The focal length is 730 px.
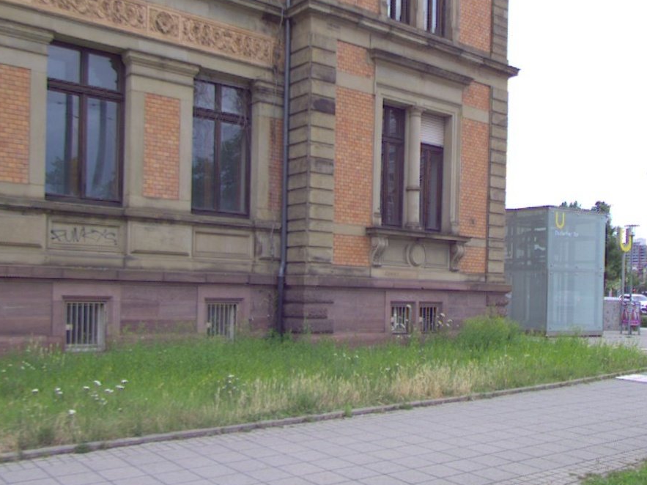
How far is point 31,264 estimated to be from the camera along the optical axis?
1145 cm

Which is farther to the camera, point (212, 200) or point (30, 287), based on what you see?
point (212, 200)

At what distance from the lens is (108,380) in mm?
8492

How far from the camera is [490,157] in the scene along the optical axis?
17.4 m

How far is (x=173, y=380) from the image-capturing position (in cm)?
817

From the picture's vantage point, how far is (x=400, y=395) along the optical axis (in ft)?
27.7

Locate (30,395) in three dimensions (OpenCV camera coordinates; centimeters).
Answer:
(-267, 134, 660)

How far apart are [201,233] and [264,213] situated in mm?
1422

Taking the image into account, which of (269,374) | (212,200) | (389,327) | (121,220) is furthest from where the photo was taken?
(389,327)

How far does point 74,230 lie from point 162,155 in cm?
206

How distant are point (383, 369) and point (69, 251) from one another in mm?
5936

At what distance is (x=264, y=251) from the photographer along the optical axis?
14.3 meters

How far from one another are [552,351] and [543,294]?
37.9 feet

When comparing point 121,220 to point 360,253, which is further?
point 360,253

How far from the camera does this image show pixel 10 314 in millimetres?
11353

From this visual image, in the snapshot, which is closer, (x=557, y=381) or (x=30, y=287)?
(x=557, y=381)

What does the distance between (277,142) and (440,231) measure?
13.2ft

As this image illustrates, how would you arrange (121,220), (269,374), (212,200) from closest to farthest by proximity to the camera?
(269,374), (121,220), (212,200)

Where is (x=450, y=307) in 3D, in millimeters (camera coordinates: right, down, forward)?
(2892, 1416, 16359)

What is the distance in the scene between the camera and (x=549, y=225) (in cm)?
2373

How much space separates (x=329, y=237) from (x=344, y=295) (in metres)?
1.18

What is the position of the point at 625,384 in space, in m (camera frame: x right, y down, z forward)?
(4.43, 2.01, 10.51)

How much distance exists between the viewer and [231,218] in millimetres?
13848
